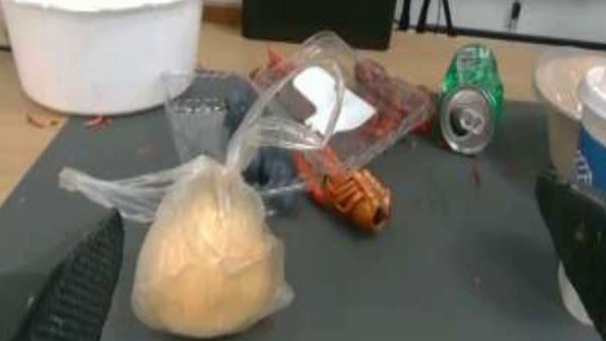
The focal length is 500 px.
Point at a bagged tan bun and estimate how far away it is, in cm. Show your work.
Location: (209, 266)
Edge pixels: (134, 286), (266, 225)
Size in pixels = √((266 - 134)² + (286 - 225)²) = 145 px
Real size ≈ 7.8 cm
Depth = focal length · real size / size in pixels = 500 · 7.8 / 145 = 26.9 cm
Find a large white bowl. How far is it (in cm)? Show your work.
Location: (100, 21)
Edge pixels: (8, 33), (198, 33)
Size in pixels = 198 - 8 = 190 px
Real size ≈ 18.4 cm
Depth = focal length · real size / size in pixels = 500 · 18.4 / 190 = 48.4 cm
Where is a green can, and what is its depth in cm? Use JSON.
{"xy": [470, 98], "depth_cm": 49.7}
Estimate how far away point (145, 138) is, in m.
0.483
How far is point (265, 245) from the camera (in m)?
0.287
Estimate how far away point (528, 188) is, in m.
0.470
